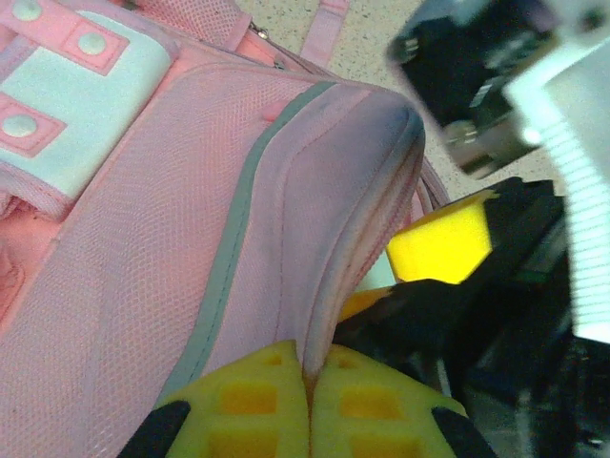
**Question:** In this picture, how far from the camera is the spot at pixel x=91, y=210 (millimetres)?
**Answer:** 169 mm.

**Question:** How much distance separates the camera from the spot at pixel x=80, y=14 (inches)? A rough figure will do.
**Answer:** 8 in.

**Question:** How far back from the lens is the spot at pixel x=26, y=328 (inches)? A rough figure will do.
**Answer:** 6 in.

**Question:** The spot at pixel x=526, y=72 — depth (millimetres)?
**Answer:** 67 mm.

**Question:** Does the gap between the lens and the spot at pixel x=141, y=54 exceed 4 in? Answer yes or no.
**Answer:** Yes.

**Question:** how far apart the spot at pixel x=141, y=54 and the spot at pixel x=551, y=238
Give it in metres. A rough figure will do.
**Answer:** 0.21 m.

